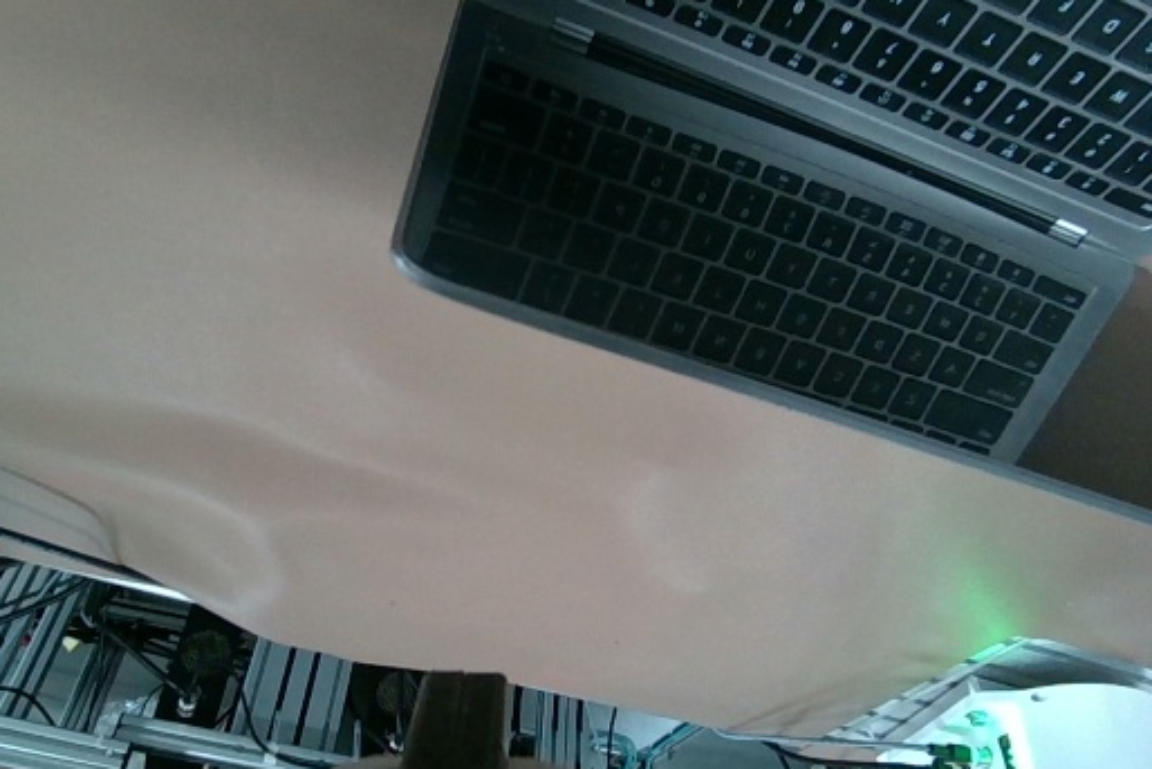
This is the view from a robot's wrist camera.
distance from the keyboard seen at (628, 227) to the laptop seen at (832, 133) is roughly 8.6 centimetres
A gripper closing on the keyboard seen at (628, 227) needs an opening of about 8.2 centimetres.
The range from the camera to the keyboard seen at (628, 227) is 33.2 centimetres.
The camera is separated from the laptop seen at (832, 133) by 33.1 centimetres.
